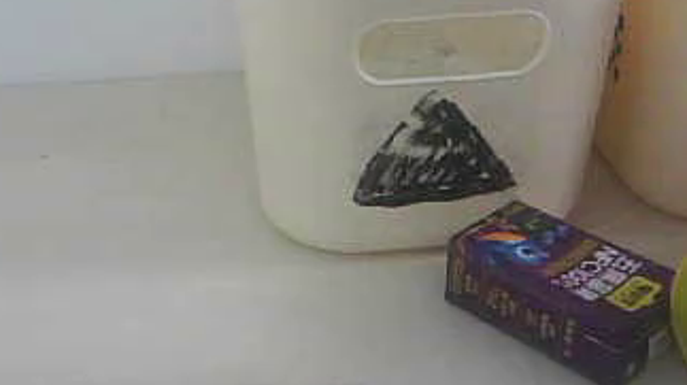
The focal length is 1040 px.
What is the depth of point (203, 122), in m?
0.61
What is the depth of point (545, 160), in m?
0.47
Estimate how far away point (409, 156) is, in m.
0.45
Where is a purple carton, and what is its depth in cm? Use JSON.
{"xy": [566, 290], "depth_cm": 40.0}
